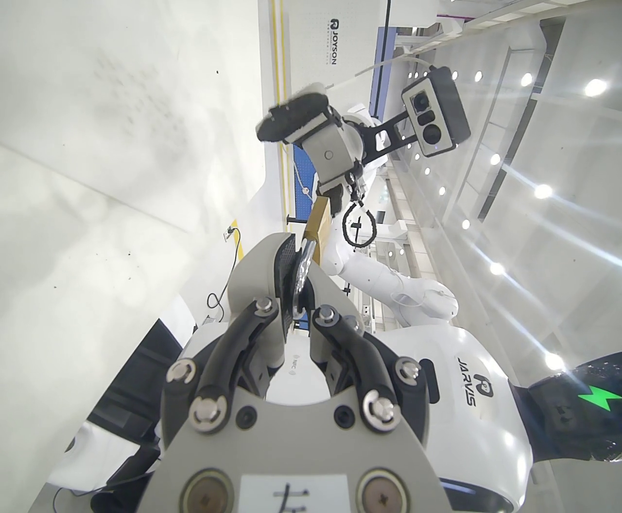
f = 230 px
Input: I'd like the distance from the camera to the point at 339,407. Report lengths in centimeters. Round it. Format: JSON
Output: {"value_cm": 6}
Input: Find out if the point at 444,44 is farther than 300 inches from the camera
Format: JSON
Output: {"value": false}
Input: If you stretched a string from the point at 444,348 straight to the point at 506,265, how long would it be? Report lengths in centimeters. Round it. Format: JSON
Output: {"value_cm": 493}
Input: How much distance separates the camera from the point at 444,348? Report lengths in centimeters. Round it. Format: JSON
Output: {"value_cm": 39}
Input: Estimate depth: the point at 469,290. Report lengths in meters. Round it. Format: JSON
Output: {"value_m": 4.61}
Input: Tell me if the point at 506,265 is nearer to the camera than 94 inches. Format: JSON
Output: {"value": false}
